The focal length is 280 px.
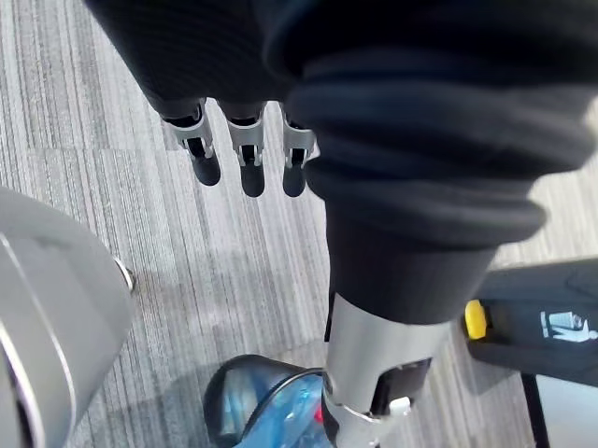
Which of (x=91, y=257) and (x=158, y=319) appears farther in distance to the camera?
(x=158, y=319)

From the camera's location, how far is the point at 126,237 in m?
0.504

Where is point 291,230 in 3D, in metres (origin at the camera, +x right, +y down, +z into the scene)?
(-0.034, -0.007, 0.656)

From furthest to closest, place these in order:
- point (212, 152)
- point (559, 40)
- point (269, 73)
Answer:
point (212, 152), point (269, 73), point (559, 40)

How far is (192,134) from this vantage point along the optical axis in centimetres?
14.1

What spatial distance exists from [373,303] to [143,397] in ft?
1.860

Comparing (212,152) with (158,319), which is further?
(158,319)

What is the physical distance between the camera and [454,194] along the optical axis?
0.177 ft

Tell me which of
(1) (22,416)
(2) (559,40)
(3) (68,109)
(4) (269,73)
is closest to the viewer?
(2) (559,40)

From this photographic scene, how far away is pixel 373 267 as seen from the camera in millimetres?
62

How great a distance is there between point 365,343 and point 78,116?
64.2cm

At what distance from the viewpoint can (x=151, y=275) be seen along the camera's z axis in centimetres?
51.1

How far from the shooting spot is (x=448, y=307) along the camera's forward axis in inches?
2.61

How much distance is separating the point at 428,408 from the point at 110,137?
958mm

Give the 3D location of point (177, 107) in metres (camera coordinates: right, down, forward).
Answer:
(-0.050, -0.049, 0.110)

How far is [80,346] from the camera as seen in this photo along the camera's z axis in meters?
0.145

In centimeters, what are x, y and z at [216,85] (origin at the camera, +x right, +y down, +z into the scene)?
(-2.6, -4.3, 8.2)

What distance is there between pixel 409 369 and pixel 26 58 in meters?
0.729

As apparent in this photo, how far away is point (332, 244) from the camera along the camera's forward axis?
0.070 m

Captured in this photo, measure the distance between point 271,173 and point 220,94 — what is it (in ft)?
1.904

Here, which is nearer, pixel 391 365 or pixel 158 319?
pixel 391 365

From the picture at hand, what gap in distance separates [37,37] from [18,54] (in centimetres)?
4.7

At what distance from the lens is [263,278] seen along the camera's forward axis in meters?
0.605
